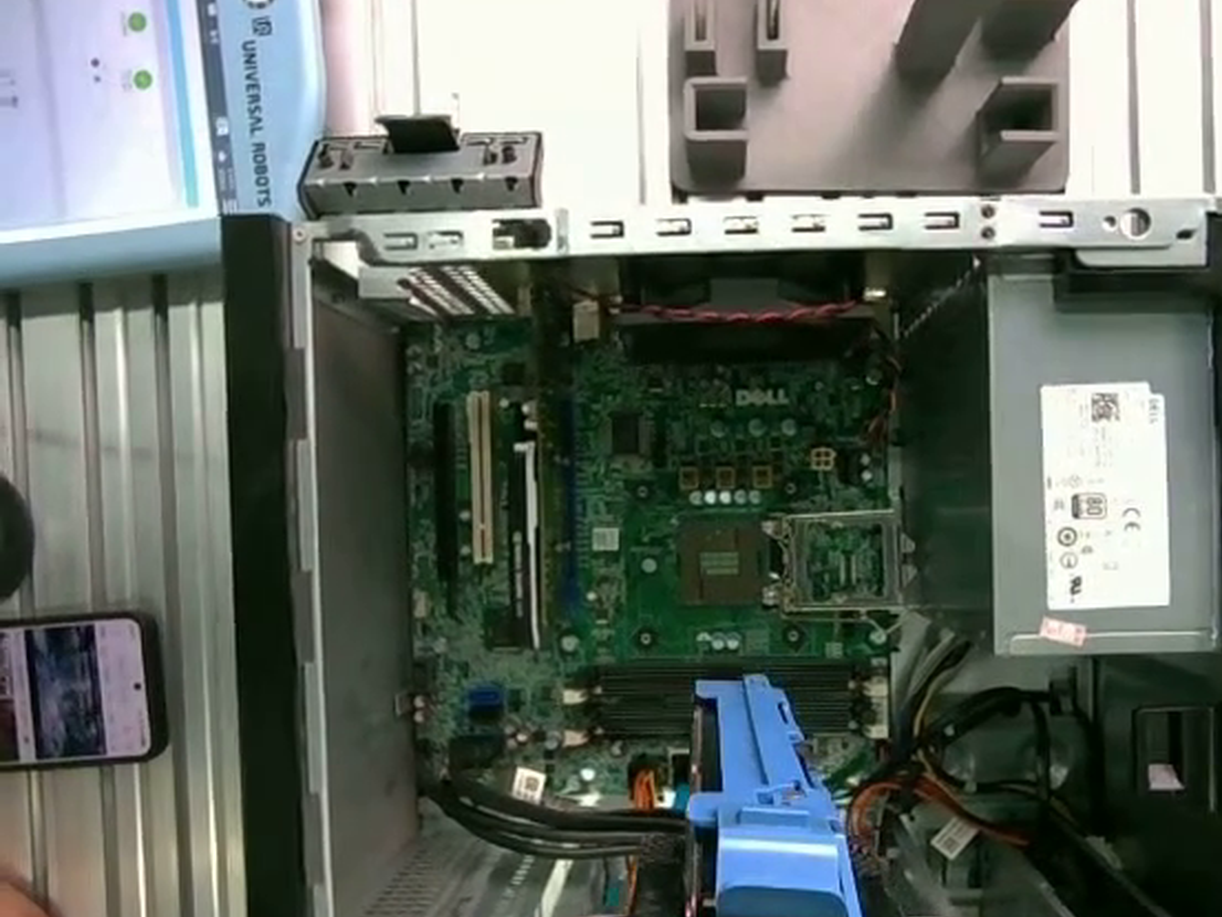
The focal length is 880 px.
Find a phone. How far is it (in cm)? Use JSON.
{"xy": [78, 690], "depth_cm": 45.2}
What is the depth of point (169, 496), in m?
0.462
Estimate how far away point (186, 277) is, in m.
0.459
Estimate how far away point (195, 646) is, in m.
0.464
